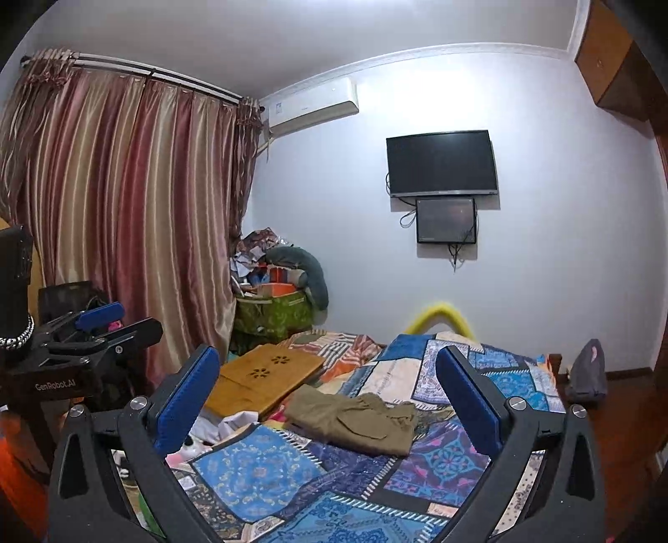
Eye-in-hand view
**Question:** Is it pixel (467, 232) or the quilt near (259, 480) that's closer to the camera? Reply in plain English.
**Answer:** The quilt near (259, 480) is in front.

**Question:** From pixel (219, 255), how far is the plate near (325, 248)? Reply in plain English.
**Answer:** No plate in view, so I can't say.

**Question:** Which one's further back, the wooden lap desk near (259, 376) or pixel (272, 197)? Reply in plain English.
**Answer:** Farther: pixel (272, 197)

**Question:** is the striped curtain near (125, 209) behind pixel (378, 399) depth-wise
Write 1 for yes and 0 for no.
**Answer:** 1

